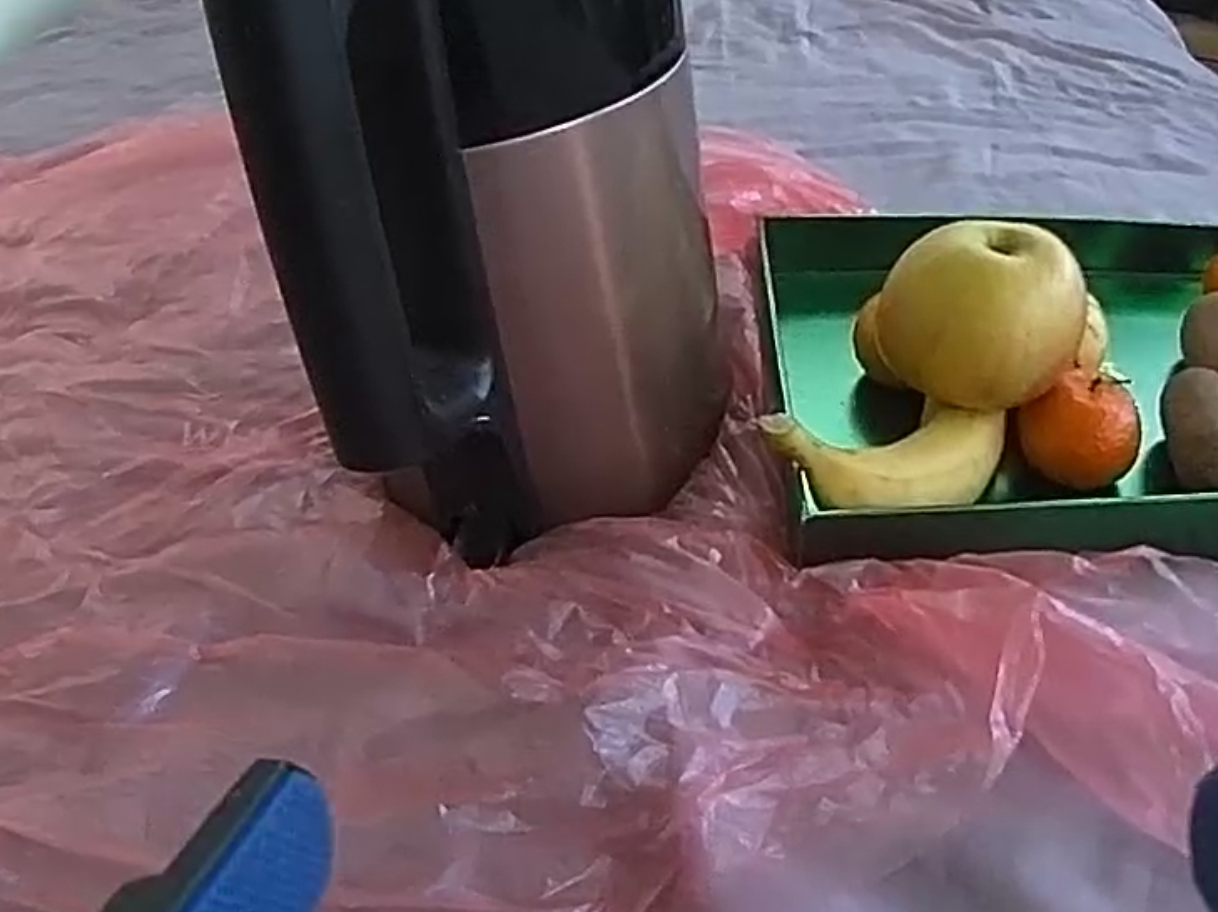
In a top-to-bottom list of what's in the photo, would the smaller orange at (1083,435) be placed after the kettle?
a: yes
b: no
a: yes

If you ran np.fliplr on the photo, which side would the banana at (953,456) appear on, right or left?
a: left
b: right
a: left

Would a stick that only spans the distance from the camera to the kettle be long enough to touch the smaller orange at (1083,435) from the camera?
a: yes
b: no
b: no

Camera's view: is rightward or leftward the way to push the banana so it ends up touching the kettle?
a: rightward
b: leftward
b: leftward

In a camera coordinate system whose z axis points into the scene, would the smaller orange at (1083,435) sit at a higher z than the kettle?
a: yes
b: no
a: yes

Suppose a half-photo thumbnail must exclude the smaller orange at (1083,435). Which half, left or right, should it show?
a: right
b: left
b: left

